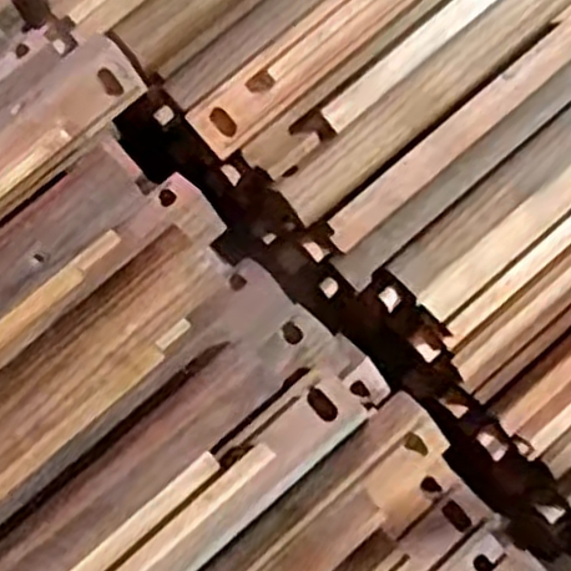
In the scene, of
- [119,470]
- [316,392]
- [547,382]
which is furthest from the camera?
[547,382]

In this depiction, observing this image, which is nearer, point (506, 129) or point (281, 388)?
point (281, 388)

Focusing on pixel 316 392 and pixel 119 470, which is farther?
pixel 316 392

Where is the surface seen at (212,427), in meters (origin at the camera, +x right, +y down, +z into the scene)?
(-0.052, 0.100, 0.629)

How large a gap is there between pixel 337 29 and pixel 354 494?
379 millimetres

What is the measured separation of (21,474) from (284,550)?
0.21m

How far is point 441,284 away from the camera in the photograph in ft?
2.51

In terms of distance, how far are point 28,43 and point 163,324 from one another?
265 mm

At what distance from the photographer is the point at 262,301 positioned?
69.7 cm

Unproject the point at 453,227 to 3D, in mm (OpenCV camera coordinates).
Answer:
(147, -51, 776)

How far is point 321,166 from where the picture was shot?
736mm

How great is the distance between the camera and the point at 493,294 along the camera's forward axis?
77.3 cm

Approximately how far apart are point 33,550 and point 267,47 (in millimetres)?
439

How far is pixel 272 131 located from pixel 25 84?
0.21 m

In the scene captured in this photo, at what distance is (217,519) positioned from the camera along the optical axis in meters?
0.65

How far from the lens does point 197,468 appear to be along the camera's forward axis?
2.083ft

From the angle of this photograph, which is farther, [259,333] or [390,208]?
[390,208]

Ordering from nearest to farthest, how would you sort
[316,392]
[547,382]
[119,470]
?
[119,470] < [316,392] < [547,382]

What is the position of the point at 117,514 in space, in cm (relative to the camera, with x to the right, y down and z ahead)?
(-11.8, 16.1, 62.3)

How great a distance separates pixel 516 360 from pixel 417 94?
25.0 cm

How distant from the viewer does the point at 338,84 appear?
0.77m

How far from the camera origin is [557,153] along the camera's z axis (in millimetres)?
778

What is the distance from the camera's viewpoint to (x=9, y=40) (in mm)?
725
